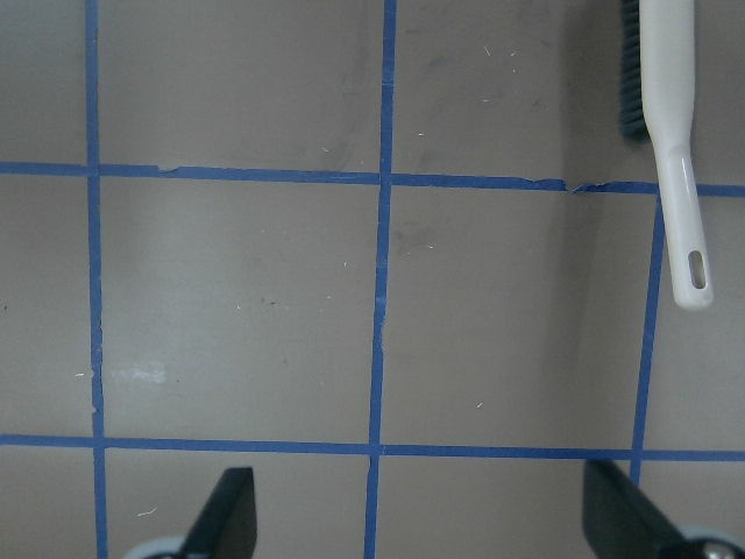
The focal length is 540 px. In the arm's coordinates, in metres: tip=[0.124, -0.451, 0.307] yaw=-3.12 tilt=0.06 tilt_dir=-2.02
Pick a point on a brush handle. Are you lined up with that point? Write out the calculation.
Brush handle: pixel (666, 20)
Going straight down, the gripper lands at: (382, 329)
Error right in the image ~ 0.210 m
Error up in the image ~ 0.232 m
Image right, in the arm's axes = (cos(yaw), sin(yaw)) = (cos(-3.12), sin(-3.12)) = (-1.000, -0.022)
Image up, in the arm's axes = (-sin(yaw), cos(yaw)) = (0.022, -1.000)
Move = error right * image right + error up * image up = 0.210 * (-1.000, -0.022) + 0.232 * (0.022, -1.000) = (-0.205, -0.237) m
Target = tip + move = (0.124, -0.451) + (-0.205, -0.237) = (-0.081, -0.688) m
Distance to move = sqrt((-0.205)**2 + (-0.237)**2) = 0.313 m
Lined up (within 0.02 m)? 0.313 >= 0.02, so no
